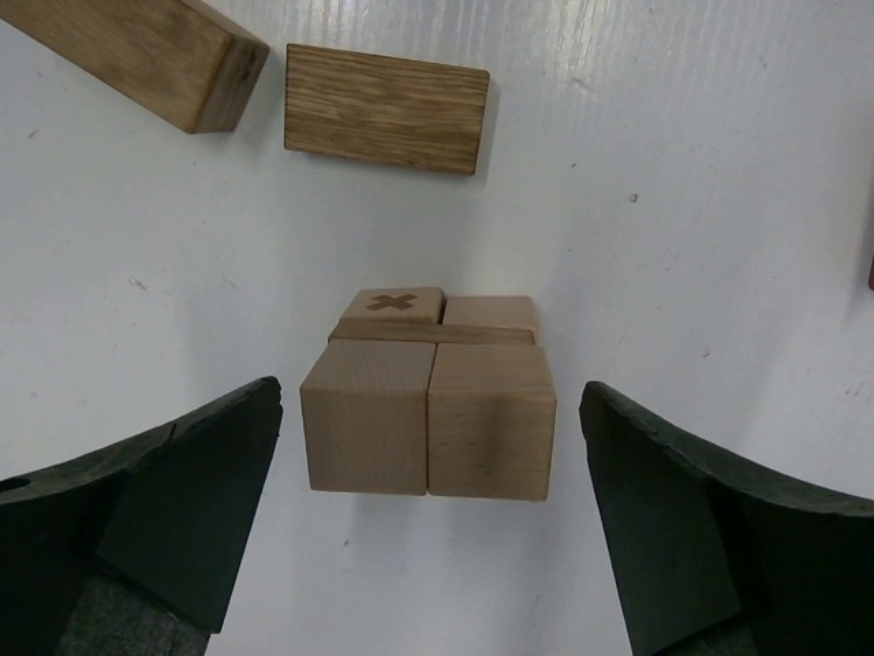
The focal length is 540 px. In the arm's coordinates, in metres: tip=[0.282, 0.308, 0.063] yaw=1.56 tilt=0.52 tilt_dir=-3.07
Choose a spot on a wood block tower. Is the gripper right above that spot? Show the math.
Wood block tower: at (429, 392)
Going straight down, the gripper lands at: (428, 391)
Offset right in the image ≈ 0.002 m
Offset up in the image ≈ 0.012 m
Image right, in the arm's axes = (cos(yaw), sin(yaw)) = (cos(1.56), sin(1.56)) = (0.011, 1.000)
Image up, in the arm's axes = (-sin(yaw), cos(yaw)) = (-1.000, 0.011)
Move = offset right * image right + offset up * image up = 0.002 * (0.011, 1.000) + 0.012 * (-1.000, 0.011) = (-0.012, 0.002) m
Goal = tip + move = (0.282, 0.308) + (-0.012, 0.002) = (0.270, 0.310) m
Length of the move = sqrt((-0.012)^2 + 0.002^2) = 0.012 m
Lined up (within 0.02 m)? 0.012 < 0.02, so yes
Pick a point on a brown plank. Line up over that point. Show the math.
Brown plank: at (374, 108)
Going straight down, the gripper lands at: (428, 391)
Offset right in the image ≈ -0.018 m
Offset up in the image ≈ 0.074 m
Image right, in the arm's axes = (cos(yaw), sin(yaw)) = (cos(1.56), sin(1.56)) = (0.011, 1.000)
Image up, in the arm's axes = (-sin(yaw), cos(yaw)) = (-1.000, 0.011)
Move = offset right * image right + offset up * image up = -0.018 * (0.011, 1.000) + 0.074 * (-1.000, 0.011) = (-0.074, -0.017) m
Goal = tip + move = (0.282, 0.308) + (-0.074, -0.017) = (0.208, 0.291) m
Length of the move = sqrt((-0.074)^2 + (-0.017)^2) = 0.076 m
Lined up before the move (within 0.02 m)? 0.076 >= 0.02, so no
